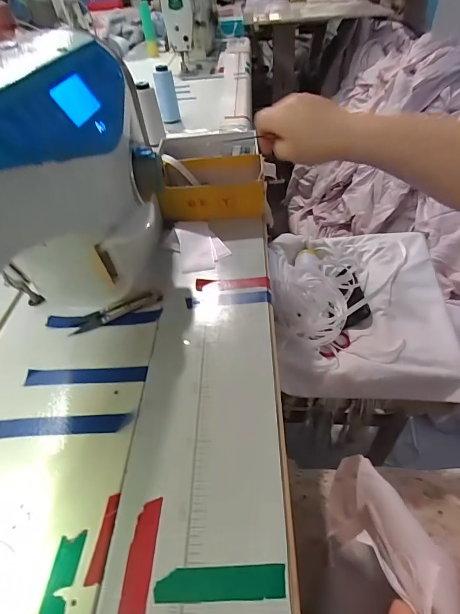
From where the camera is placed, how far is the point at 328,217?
134.5cm

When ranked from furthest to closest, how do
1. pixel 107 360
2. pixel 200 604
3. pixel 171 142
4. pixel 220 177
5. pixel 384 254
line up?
pixel 384 254
pixel 171 142
pixel 220 177
pixel 107 360
pixel 200 604

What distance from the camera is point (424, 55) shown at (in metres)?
1.12

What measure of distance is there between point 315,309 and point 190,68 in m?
1.05

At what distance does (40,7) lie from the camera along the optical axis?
171.7 centimetres

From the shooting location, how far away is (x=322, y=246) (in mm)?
783

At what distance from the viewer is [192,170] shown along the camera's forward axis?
0.52 m

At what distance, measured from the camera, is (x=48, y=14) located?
1760 mm

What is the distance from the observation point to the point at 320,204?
1.38 metres

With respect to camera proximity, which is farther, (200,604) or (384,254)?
(384,254)

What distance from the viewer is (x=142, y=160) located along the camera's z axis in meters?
0.37

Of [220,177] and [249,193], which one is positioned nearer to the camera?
[249,193]

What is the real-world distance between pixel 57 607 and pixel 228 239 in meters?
0.39

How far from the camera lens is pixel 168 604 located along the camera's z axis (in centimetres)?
20.5

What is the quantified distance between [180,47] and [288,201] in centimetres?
76.7

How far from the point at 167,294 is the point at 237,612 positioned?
0.951 ft

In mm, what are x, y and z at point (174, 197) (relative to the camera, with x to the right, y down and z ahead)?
(-73, -145, 470)

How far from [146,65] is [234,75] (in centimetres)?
48.3

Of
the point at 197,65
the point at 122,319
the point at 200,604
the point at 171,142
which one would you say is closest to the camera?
the point at 200,604

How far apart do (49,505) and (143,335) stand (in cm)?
16.3

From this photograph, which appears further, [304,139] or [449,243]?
[449,243]

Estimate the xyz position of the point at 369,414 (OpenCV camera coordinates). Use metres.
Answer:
(0.259, 0.200, 0.621)

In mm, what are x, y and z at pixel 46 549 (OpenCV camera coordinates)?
(-124, 165, 234)
